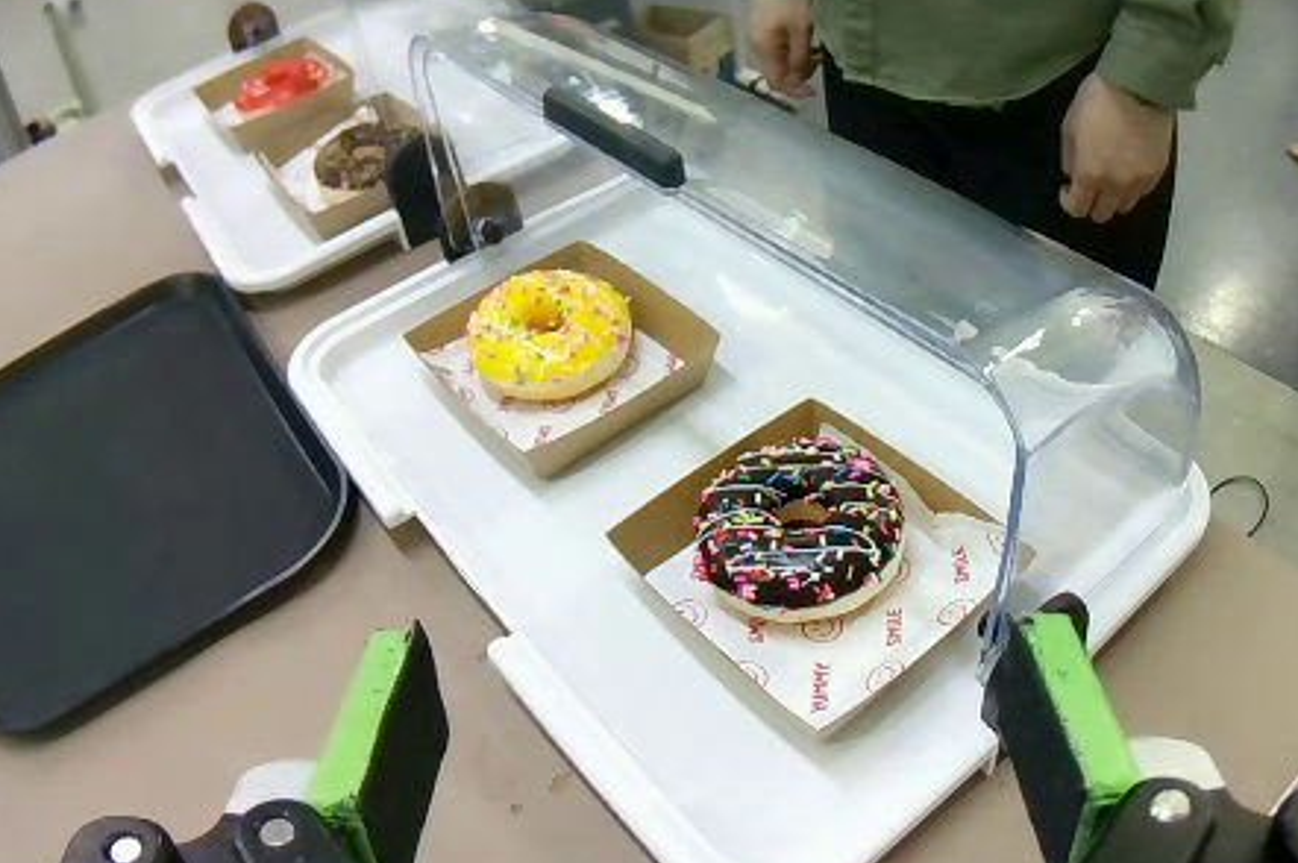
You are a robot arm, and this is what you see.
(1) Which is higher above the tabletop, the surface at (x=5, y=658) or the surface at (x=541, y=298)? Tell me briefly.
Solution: It's the surface at (x=541, y=298).
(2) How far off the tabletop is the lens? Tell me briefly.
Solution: It's 399 millimeters up.
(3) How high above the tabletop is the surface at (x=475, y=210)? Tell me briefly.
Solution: It's 54 millimeters up.
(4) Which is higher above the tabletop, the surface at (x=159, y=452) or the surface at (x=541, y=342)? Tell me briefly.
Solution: It's the surface at (x=541, y=342).
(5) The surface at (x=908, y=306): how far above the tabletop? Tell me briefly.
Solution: It's 179 millimeters up.
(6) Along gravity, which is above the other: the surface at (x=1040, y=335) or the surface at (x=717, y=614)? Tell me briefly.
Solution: The surface at (x=1040, y=335) is higher.
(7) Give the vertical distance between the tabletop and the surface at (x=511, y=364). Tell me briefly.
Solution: Its height is 33 millimeters.
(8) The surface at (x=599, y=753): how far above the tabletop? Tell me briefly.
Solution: Its height is 26 millimeters.
